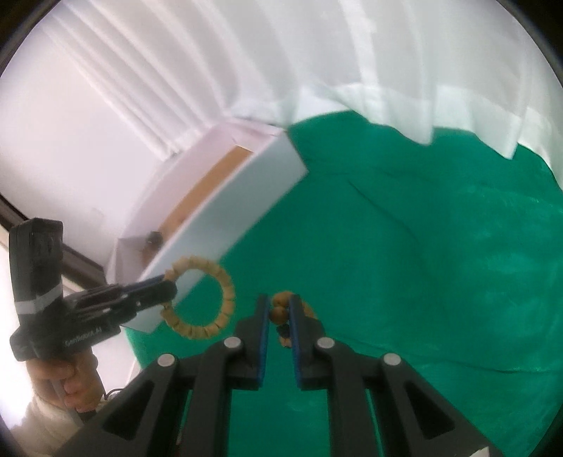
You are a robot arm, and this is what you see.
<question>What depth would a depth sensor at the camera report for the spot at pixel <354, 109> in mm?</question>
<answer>About 390 millimetres.</answer>
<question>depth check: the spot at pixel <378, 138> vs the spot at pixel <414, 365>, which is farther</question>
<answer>The spot at pixel <378, 138>.</answer>
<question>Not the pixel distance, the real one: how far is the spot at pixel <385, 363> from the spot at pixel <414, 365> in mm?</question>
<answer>About 179 millimetres.</answer>
